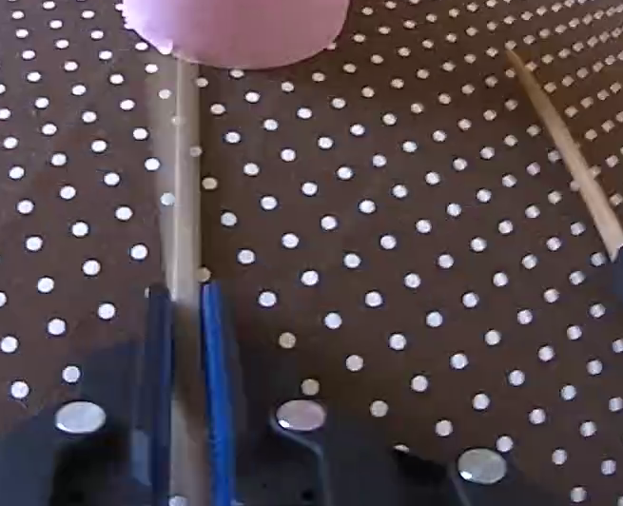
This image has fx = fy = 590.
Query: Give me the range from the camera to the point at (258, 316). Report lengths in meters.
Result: 0.138 m
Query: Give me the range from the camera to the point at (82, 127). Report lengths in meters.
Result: 0.156 m
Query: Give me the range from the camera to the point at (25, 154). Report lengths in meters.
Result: 0.148 m
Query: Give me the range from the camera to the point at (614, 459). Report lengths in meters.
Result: 0.135 m
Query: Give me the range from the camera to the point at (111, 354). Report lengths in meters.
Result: 0.099 m
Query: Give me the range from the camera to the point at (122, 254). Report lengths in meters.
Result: 0.139 m
